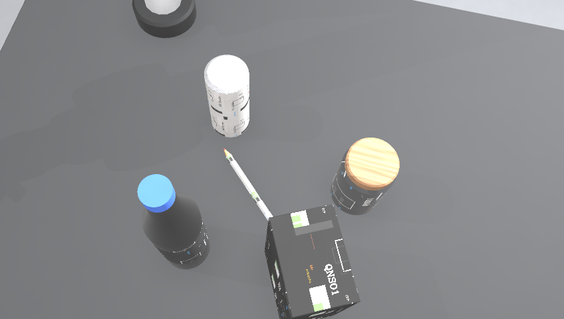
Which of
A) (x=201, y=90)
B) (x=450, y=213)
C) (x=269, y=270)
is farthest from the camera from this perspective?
(x=201, y=90)

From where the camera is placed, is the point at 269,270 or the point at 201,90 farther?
the point at 201,90

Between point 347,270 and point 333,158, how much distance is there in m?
0.25

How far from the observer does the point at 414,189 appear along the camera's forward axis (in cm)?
69.5

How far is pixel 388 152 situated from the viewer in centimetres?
58.6

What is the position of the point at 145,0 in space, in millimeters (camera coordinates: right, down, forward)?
(-196, -229, 723)

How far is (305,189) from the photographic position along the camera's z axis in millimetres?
686

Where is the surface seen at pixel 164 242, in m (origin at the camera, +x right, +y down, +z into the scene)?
(-0.117, 0.083, 0.503)

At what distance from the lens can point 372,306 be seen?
634 mm

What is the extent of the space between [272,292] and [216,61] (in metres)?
0.29

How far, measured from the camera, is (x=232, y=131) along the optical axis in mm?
687

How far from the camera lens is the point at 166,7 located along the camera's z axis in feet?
2.38

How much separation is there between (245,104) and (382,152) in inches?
7.17

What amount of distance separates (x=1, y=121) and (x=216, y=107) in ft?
1.03

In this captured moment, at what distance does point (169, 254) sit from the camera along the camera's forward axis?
0.55 m

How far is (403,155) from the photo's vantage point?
2.341ft

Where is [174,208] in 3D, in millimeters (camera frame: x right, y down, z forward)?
(-98, 45, 460)

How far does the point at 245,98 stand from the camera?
24.56 inches

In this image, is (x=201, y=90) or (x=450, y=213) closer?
(x=450, y=213)

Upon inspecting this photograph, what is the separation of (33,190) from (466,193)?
0.58 meters

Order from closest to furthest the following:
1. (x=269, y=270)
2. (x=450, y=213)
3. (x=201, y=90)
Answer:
(x=269, y=270) < (x=450, y=213) < (x=201, y=90)

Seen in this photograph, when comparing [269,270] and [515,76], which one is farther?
[515,76]

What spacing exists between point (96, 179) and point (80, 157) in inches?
1.56
